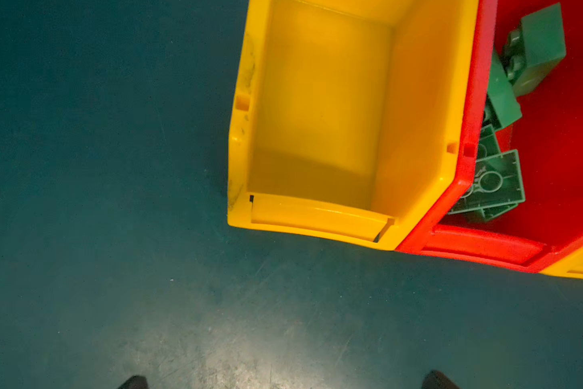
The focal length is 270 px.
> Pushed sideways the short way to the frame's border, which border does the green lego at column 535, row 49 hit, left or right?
right
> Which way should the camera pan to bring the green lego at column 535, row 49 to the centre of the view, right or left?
right
